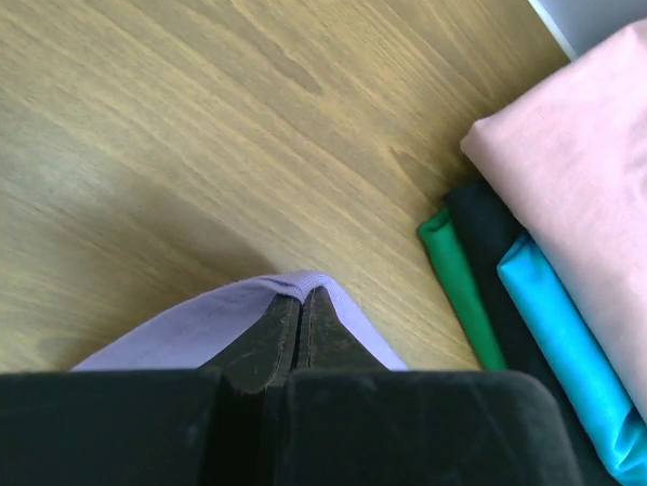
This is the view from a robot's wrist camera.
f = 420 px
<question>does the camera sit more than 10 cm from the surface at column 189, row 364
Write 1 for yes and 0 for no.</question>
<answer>1</answer>
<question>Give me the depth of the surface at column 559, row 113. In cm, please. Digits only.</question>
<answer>20.1</answer>
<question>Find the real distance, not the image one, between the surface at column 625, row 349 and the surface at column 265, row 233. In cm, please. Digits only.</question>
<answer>18.5</answer>
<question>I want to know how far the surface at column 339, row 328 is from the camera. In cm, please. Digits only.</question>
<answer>10.0</answer>
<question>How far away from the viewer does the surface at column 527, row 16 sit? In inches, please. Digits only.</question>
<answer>10.7</answer>
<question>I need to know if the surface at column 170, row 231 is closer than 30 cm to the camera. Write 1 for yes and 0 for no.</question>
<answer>1</answer>
